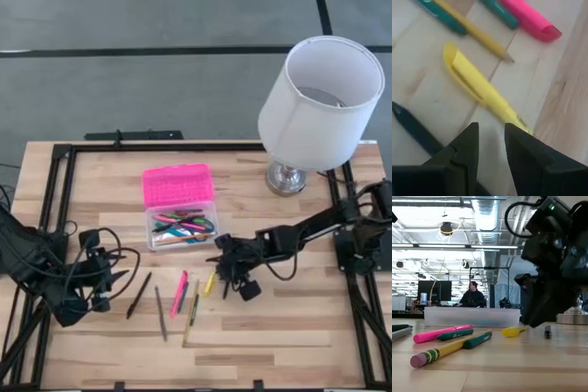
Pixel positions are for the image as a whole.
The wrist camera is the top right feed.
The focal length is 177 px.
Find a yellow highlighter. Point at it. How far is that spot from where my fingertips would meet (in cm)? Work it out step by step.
Where the fingertips would meet: pixel (492, 129), depth ≈ 10.9 cm
Yellow highlighter: pixel (480, 89), depth ≈ 12.3 cm
Forward = object depth − fingertip depth = 12.3 − 10.9 = 1.4 cm
Right of the fingertips ≈ -0.7 cm
Down from the fingertips ≈ -2.5 cm
Total distance = √(forward² + right² + down²) = √(1.4² + (-0.7)² + (-2.5)²) = 2.9 cm
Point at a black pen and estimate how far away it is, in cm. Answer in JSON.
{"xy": [414, 128], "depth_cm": 11.4}
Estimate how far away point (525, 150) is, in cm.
7.2
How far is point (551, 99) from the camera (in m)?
0.136
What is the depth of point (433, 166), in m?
0.036
